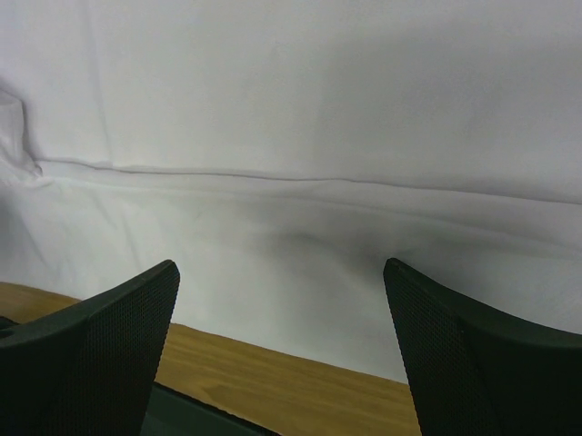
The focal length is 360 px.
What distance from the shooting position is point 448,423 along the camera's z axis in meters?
0.088

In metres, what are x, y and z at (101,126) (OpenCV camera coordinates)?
(-0.109, -0.053, 0.200)

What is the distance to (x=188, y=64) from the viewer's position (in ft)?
0.521

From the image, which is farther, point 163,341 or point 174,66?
point 174,66

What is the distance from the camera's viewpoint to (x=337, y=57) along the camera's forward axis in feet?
0.425

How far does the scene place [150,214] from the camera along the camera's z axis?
21.1cm

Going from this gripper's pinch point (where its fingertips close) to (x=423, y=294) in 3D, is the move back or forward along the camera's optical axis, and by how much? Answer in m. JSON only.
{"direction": "back", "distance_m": 0.044}

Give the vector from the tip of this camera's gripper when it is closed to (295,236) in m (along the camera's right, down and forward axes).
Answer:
(0.007, -0.012, 0.020)

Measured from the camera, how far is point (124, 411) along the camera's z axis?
0.102 m

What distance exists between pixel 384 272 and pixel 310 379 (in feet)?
0.300

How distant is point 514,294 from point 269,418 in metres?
0.179

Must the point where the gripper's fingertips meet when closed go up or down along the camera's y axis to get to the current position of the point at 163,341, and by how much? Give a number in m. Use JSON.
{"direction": "down", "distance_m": 0.026}

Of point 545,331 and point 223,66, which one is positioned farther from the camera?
point 223,66

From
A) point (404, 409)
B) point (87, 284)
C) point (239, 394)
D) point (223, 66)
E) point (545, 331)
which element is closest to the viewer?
point (545, 331)

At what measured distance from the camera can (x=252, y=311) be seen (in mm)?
203

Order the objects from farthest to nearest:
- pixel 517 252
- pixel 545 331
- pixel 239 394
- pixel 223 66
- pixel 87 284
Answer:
pixel 87 284 > pixel 239 394 > pixel 223 66 > pixel 517 252 > pixel 545 331

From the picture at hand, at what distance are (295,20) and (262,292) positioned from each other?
0.429ft

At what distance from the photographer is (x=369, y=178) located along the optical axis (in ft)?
0.467

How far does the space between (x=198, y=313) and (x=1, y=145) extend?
17.6 cm

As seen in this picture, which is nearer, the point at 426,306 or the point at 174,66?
the point at 426,306

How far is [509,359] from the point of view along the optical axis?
0.205ft

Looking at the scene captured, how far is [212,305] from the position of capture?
0.712ft

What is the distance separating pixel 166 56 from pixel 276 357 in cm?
17.1

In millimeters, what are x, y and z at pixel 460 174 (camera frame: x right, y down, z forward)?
(60, -16, 127)

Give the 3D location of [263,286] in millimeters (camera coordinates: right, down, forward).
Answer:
(-16, 36, 191)

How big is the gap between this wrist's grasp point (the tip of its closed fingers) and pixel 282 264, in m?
0.031

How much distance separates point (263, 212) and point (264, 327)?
0.072 meters
